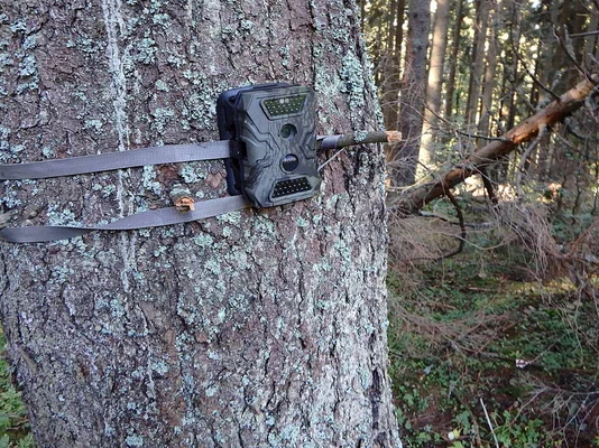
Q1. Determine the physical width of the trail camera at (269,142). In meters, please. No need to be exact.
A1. Maybe 0.10 meters.

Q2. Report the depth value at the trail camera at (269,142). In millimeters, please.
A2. The camera is 737 millimeters from the trail camera at (269,142).

